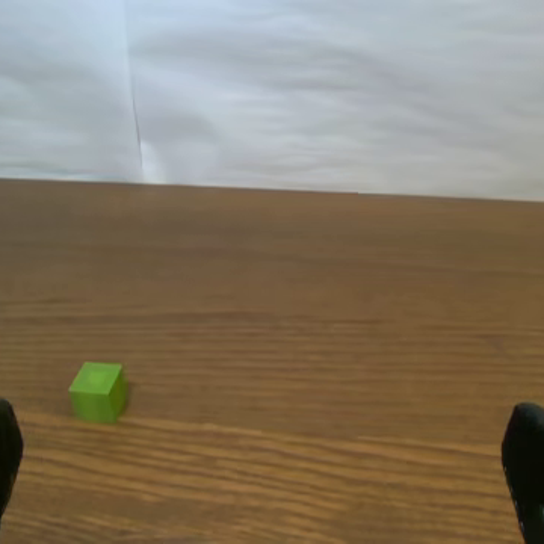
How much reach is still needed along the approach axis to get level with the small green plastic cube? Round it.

approx. 6 inches

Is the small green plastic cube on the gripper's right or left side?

left

